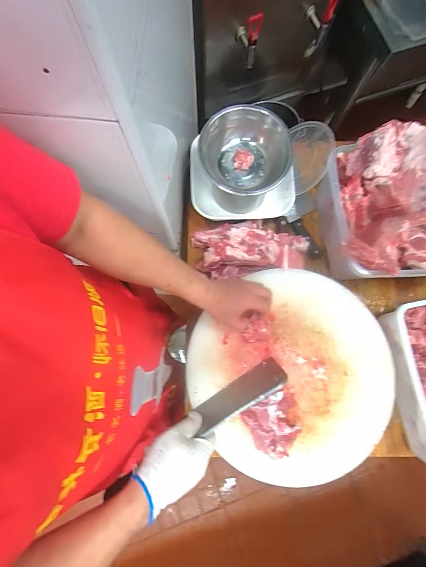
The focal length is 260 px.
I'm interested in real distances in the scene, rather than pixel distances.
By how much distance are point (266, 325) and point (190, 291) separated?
181mm

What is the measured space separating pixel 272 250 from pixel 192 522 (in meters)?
1.334

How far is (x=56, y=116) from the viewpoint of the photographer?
27.2cm

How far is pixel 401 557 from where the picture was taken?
1167 mm

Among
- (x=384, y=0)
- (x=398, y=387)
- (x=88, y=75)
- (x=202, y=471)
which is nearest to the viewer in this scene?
(x=88, y=75)

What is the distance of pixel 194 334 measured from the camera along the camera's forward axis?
53.6 cm

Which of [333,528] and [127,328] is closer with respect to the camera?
[127,328]

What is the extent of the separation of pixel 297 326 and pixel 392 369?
0.711ft

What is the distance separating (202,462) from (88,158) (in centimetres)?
44.9

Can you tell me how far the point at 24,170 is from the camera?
0.240m

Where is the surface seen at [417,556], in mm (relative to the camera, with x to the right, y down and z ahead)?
(891, 1190, 1155)

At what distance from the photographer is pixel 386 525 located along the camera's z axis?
3.948 ft

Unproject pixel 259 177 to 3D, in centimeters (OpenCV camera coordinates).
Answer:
(10.6, -24.0, 60.1)

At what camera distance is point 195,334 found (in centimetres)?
53.5

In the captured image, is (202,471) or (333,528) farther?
(333,528)

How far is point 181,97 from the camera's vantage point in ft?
3.299

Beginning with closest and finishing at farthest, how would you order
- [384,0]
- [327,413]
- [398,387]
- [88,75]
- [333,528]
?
1. [88,75]
2. [327,413]
3. [398,387]
4. [384,0]
5. [333,528]

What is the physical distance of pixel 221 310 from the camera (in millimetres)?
479

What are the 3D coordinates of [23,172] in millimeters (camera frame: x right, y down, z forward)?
(-171, -100, 239)

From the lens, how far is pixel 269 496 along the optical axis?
1.207 meters

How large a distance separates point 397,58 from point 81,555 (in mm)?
1522

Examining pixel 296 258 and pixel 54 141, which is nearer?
pixel 54 141

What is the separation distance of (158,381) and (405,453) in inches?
23.25
